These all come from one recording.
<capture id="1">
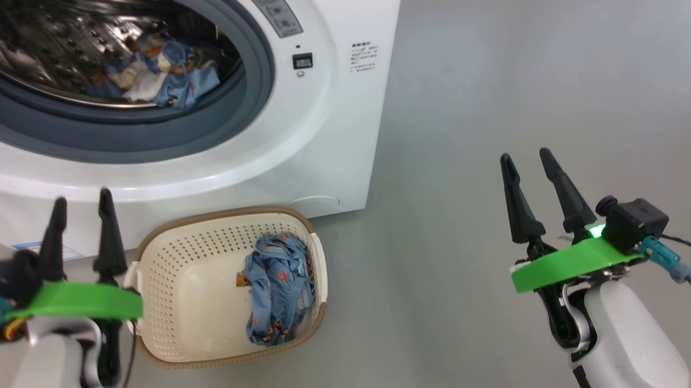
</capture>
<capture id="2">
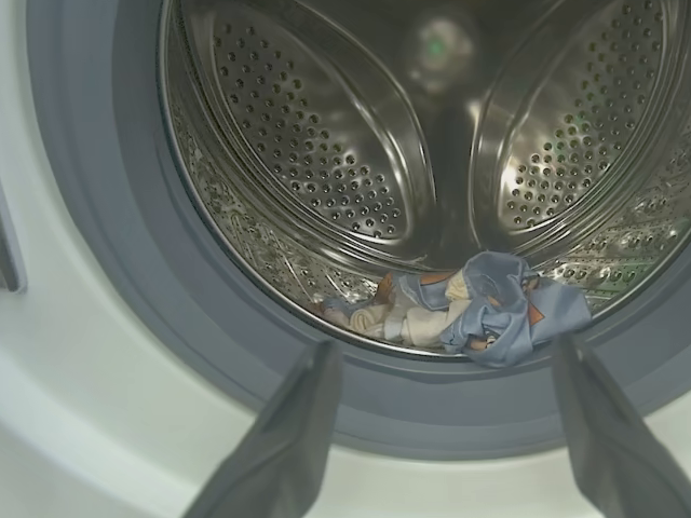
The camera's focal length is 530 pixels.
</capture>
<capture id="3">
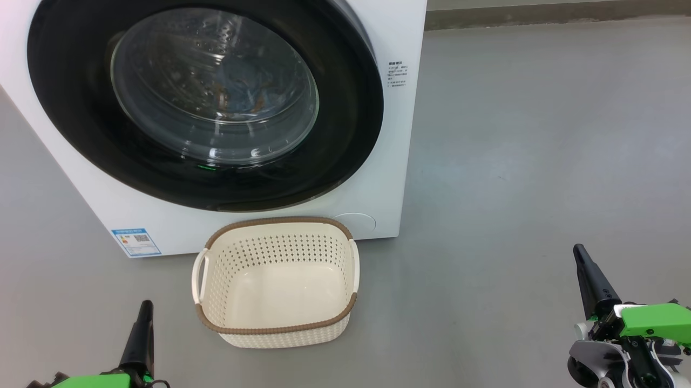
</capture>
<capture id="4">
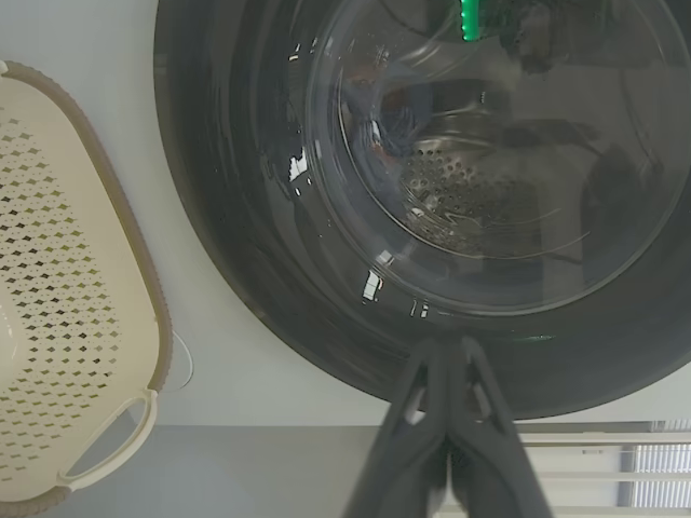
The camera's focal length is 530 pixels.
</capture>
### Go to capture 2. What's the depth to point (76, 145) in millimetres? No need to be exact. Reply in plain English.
Point (76, 145) lies at roughly 204 mm from the camera.

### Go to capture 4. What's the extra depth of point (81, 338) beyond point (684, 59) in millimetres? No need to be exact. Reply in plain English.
Relative to point (684, 59), point (81, 338) is further back by 222 mm.

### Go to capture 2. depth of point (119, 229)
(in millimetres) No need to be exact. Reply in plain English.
Point (119, 229) appears at a camera distance of 222 mm.

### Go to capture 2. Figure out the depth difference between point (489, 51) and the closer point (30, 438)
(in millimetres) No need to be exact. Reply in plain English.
The additional distance from the camera to point (489, 51), beyond point (30, 438), is 186 mm.

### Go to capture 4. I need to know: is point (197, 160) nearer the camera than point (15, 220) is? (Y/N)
Y

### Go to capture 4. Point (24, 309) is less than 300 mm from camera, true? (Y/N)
N

